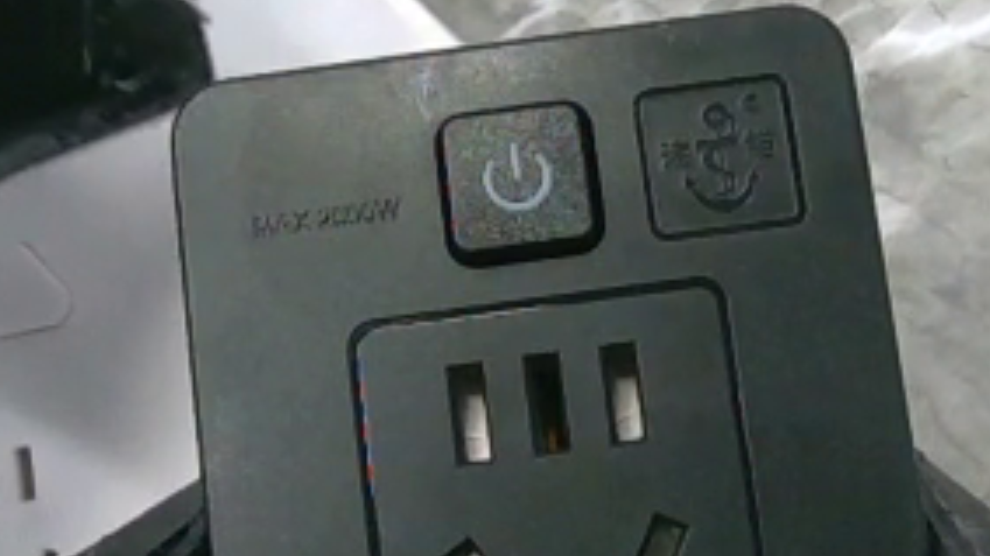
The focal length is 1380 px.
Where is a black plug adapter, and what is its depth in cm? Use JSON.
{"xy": [561, 456], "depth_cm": 11.4}
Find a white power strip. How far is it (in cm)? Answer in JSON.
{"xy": [26, 421], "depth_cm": 19.1}
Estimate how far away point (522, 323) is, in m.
0.115
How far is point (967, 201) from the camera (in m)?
0.224
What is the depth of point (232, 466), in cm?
11.3
